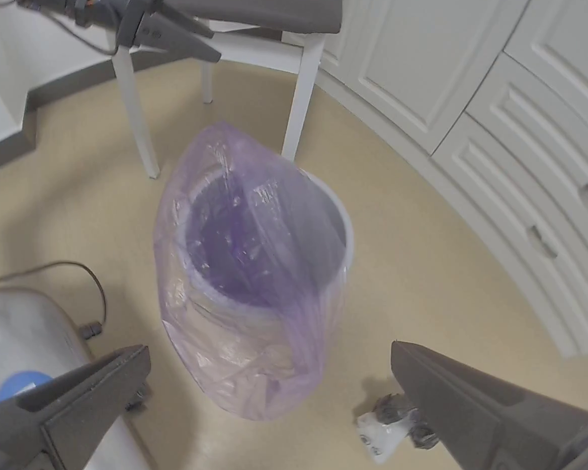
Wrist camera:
Prompt: ok so pixel 408,382 and pixel 307,458, which one is further away from the camera in this shot
Answer in a sentence.
Response: Pixel 307,458 is deeper.

Prompt: From the camera, how far is pixel 112,395? I need it in centimetres. Tell me briefly.
Response: Approximately 6 cm.

Prompt: Give the depth of pixel 121,107 relative to the camera. I need it in centimetres. Answer in a sentence.
Response: The depth is 73 cm.

Prompt: With pixel 72,360 as zero, what's the depth of pixel 503,279? I need it in centimetres. Answer in a sentence.
Response: The gap is 47 cm.

Prompt: Say the depth of pixel 455,108. I need it in centimetres. Answer in a sentence.
Response: Pixel 455,108 sits about 60 cm away.

